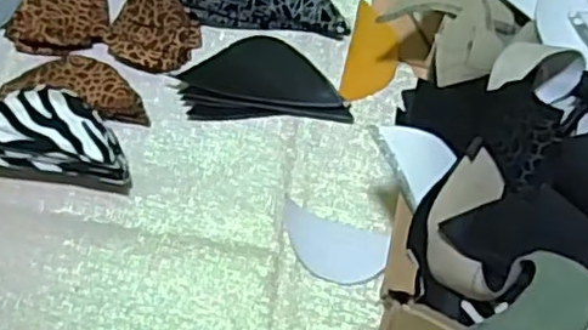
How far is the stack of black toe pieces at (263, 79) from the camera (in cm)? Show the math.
Opposite edges: (177, 90), (340, 94)
Actual span ≈ 13.8 cm
Apparent span = √((340 - 177)² + (94 - 90)²) = 163 px
Focal length ≈ 750 px
Distance from the camera = focal length · actual span / apparent span = 750 · 13.8 / 163 = 63.5 cm
